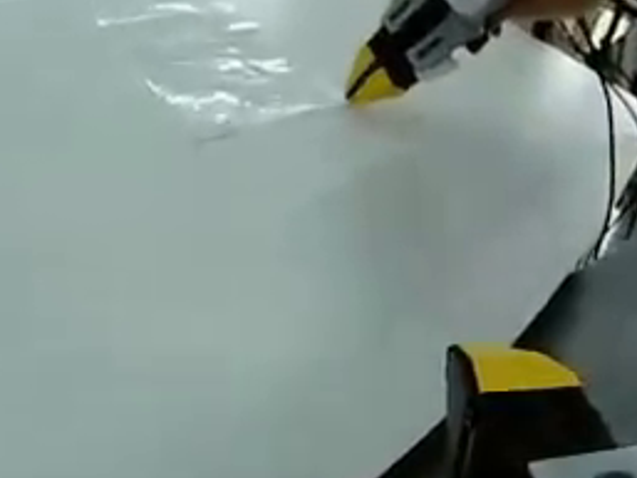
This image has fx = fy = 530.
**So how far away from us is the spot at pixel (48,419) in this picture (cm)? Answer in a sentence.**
From the lens, the spot at pixel (48,419) is about 19.1 centimeters away.

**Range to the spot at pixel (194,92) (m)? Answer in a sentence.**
The camera sees the spot at pixel (194,92) at a depth of 0.401 meters.

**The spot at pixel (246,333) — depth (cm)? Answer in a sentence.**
The spot at pixel (246,333) appears at a camera distance of 25.5 centimeters.

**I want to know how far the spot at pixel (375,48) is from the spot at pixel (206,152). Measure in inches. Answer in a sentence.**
The estimated distance from the spot at pixel (206,152) to the spot at pixel (375,48) is 6.6 inches.

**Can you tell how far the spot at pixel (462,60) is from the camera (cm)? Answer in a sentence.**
The spot at pixel (462,60) sits 60.2 centimeters from the camera.

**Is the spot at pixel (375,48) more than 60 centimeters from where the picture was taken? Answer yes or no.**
no

